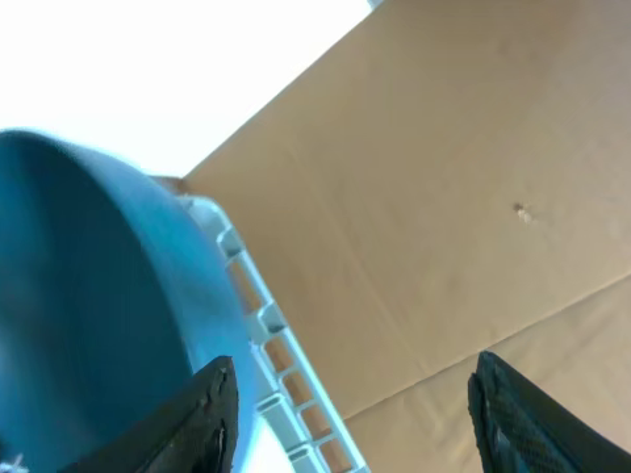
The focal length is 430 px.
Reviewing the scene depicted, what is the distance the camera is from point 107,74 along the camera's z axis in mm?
382

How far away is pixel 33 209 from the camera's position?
0.229m

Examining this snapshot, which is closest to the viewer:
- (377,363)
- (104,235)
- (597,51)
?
(104,235)

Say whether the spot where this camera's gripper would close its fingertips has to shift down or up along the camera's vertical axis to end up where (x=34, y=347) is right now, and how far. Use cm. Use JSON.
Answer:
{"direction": "down", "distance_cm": 2.9}

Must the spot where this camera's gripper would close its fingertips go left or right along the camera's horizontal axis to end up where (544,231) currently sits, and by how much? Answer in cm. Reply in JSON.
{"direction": "right", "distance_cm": 24.0}

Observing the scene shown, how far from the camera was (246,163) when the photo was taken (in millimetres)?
597

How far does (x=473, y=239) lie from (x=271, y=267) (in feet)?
0.886

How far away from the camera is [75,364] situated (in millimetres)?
254

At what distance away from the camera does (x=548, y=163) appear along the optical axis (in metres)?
0.433

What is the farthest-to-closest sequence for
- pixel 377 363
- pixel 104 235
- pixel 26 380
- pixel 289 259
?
pixel 289 259 > pixel 377 363 > pixel 26 380 > pixel 104 235

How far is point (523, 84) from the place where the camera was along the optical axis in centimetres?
43.8

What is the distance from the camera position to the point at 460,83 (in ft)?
1.528

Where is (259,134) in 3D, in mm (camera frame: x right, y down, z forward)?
(-74, -138, 584)

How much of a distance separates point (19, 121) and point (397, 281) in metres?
0.408

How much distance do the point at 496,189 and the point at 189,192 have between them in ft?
1.394

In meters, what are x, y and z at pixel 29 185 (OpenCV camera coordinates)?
(-0.141, -0.025, 0.220)

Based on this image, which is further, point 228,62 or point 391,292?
point 391,292

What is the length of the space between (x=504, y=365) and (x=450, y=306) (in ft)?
1.413

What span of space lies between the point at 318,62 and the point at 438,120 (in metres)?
0.172

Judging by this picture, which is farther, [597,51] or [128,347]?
[597,51]

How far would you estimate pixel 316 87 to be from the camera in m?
0.543

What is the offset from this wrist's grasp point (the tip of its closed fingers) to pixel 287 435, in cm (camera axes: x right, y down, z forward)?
(-3.5, 17.0, 34.5)

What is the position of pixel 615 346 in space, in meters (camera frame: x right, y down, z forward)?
(0.313, 0.114, 0.419)

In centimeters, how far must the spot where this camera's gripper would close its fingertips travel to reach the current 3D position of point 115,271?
18.3

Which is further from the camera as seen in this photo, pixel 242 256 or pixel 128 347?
pixel 242 256

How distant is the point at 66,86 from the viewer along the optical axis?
1.210 feet

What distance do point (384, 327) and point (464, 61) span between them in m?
0.327
